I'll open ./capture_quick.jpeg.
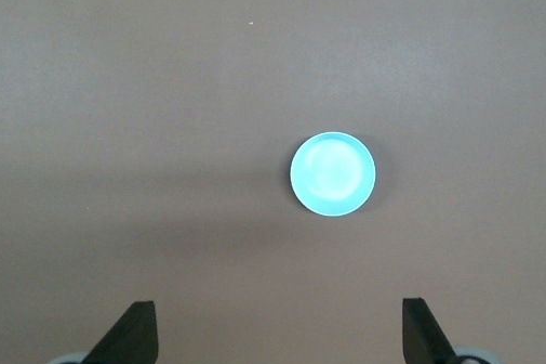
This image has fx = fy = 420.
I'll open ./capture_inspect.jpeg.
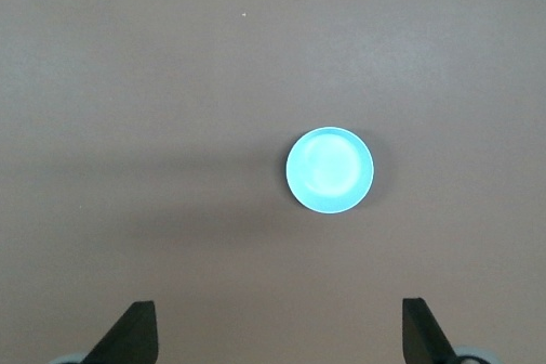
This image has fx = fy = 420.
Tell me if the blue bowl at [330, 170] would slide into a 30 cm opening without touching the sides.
yes
